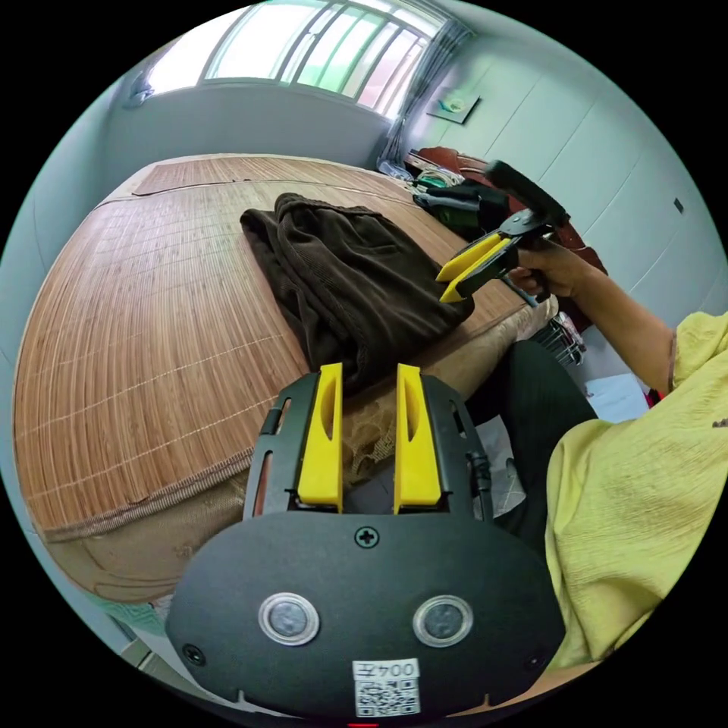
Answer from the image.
[request] how far away is the surface at (225, 357) from the camera in this shot
[reply] 0.184 metres
[request] Please tell me the depth of the surface at (399, 541) as seen from the camera.
[reply] 0.045 metres
[request] Tell me the distance from the camera to the surface at (385, 461).
[reply] 0.243 metres
